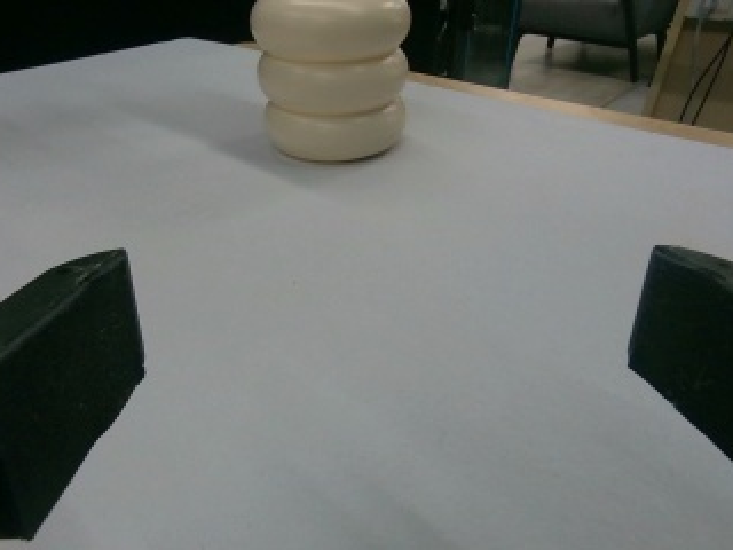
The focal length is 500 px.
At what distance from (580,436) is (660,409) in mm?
33

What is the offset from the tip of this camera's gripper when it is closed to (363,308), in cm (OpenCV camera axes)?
(-0.7, 0.8, 10.5)

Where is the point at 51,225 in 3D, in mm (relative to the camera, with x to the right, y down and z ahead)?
(-180, -28, 276)

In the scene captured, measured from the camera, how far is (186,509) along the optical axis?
14.4cm

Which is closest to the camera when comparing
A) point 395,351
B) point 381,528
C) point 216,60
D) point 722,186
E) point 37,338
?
point 37,338

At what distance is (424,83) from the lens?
0.51 metres

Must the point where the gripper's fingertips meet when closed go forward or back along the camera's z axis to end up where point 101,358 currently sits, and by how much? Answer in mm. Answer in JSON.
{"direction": "back", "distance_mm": 38}

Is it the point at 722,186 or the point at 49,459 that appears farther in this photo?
the point at 722,186

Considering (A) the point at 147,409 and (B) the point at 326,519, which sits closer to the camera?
(B) the point at 326,519

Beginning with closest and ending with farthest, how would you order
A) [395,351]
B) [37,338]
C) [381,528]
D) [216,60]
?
[37,338] < [381,528] < [395,351] < [216,60]

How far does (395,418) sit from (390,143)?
22.6 cm

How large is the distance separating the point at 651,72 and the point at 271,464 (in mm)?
3731

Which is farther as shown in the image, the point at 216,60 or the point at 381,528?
the point at 216,60

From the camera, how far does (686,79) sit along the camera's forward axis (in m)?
1.31

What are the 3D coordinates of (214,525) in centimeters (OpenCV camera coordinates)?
(-4.4, 7.2, 14.0)

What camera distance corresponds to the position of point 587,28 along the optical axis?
299.3 centimetres

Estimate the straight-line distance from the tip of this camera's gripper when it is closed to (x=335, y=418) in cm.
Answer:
7.4

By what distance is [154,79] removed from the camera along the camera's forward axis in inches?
20.47

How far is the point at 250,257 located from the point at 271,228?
0.03m

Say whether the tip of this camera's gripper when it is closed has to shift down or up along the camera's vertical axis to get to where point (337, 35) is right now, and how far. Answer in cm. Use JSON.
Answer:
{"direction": "up", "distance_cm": 14.7}

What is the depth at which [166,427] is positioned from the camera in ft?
0.55

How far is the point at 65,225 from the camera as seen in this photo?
0.28 metres

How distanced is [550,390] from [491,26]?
1.88 metres

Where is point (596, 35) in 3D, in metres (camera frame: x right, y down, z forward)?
(1.372, -1.431, 3.001)

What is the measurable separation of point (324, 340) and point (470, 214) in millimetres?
128

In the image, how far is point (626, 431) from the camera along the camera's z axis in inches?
6.55

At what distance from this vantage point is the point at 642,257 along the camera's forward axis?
0.815 ft
